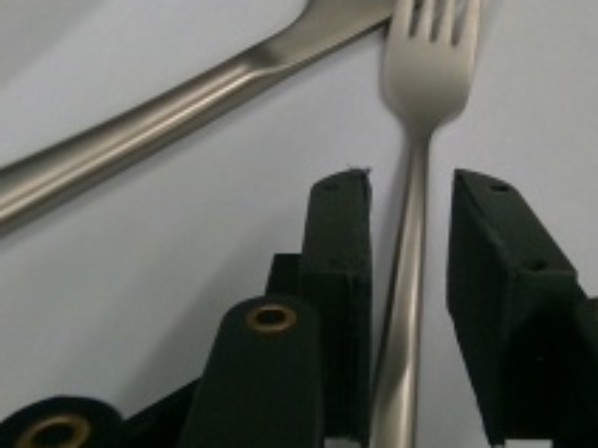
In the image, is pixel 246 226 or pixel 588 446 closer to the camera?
pixel 588 446

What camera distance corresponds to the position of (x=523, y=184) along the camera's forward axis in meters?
0.15

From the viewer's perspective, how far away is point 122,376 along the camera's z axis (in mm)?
126

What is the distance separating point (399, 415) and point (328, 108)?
0.08 metres

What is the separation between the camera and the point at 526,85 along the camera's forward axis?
159 mm

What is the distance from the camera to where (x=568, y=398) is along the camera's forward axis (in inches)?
2.79

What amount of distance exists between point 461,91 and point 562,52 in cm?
3.6

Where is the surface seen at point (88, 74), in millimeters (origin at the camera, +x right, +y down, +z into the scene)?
(-52, -38, 156)

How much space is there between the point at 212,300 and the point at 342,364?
0.06m

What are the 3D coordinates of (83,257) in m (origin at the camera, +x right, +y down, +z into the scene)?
(-0.046, 0.007, 0.136)

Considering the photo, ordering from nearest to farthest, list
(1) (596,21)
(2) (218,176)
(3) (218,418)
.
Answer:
1. (3) (218,418)
2. (2) (218,176)
3. (1) (596,21)

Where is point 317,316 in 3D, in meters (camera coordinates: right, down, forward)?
(0.002, 0.011, 0.072)

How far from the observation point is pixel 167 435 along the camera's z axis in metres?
0.07

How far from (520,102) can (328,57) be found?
0.172ft

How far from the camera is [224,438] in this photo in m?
0.06

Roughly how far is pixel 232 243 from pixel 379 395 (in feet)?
0.15

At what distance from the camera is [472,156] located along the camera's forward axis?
0.490 ft

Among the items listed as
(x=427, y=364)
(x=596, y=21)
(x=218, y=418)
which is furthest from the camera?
(x=596, y=21)

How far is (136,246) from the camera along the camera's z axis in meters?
0.14

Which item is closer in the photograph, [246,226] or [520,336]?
[520,336]

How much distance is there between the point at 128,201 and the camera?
14.2 cm

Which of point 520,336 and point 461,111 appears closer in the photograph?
point 520,336
